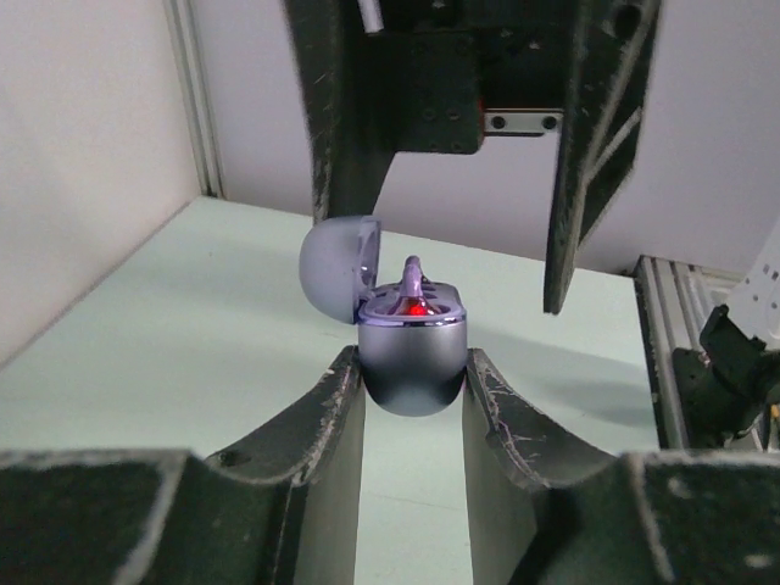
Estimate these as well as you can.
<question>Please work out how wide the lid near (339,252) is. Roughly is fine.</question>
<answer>Roughly 0.02 m</answer>
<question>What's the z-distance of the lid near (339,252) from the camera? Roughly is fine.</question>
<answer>Roughly 0.12 m</answer>
